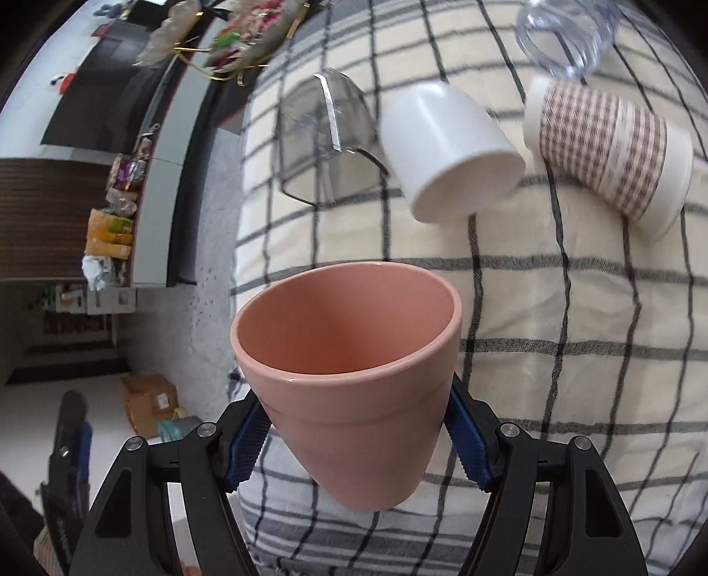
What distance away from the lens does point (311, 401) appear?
0.204 ft

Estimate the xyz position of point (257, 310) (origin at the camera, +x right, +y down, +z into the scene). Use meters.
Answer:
(-0.039, 0.002, 0.101)

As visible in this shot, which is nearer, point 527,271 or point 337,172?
point 527,271

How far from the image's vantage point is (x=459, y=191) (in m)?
0.12

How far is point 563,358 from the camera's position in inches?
4.79

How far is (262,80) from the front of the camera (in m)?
0.26

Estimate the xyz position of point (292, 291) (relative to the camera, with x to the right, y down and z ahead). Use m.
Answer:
(-0.028, -0.006, 0.113)

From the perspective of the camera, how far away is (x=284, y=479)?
0.724 feet

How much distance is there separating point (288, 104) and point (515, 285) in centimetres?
19.5

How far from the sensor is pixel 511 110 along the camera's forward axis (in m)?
0.13

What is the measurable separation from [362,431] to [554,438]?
0.463 ft

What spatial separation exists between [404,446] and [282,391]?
0.05m

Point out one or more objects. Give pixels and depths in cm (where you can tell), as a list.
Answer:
- bench [575, 377]: 11.7 cm
- white cup [447, 150]: 9.5 cm
- checked paper cup [606, 155]
- pink cup [349, 380]: 5.8 cm

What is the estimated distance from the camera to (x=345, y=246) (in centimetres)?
19.6

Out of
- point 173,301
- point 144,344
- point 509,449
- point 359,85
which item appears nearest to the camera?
point 509,449

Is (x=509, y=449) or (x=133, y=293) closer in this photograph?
(x=509, y=449)

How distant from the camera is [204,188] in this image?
1.26 m

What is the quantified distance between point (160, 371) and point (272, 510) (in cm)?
216.5
